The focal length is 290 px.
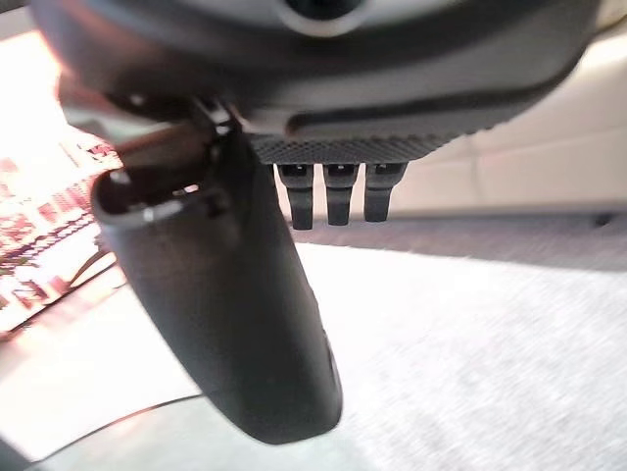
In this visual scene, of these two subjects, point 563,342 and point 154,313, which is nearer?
point 154,313

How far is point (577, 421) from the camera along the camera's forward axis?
37.1 cm

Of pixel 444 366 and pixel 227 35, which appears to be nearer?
pixel 227 35

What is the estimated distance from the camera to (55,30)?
0.140ft

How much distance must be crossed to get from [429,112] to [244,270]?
0.05 meters

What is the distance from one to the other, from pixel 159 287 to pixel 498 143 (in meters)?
0.81

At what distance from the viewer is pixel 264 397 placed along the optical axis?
8.5 centimetres

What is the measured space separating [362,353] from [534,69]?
26.72 inches

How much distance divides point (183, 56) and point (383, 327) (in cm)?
71.6

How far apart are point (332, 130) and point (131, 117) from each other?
0.04m

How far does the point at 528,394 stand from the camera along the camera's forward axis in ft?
1.40

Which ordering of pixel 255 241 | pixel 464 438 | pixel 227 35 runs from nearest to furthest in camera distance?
pixel 227 35 → pixel 255 241 → pixel 464 438

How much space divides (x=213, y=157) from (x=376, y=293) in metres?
0.81

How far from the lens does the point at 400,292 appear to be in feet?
2.54

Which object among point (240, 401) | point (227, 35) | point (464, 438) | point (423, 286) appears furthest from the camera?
point (423, 286)

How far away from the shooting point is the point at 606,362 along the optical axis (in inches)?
15.98

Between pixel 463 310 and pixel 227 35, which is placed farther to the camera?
pixel 463 310

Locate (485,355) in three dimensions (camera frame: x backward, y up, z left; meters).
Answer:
(-0.511, -0.186, -0.296)

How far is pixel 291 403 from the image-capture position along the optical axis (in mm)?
90

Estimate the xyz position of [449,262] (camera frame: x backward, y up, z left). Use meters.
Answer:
(-0.775, -0.041, -0.356)

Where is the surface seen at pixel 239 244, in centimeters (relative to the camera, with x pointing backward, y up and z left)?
(-6.1, 0.0, 1.5)

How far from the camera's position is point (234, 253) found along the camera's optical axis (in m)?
0.06

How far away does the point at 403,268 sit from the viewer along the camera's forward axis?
2.817 ft
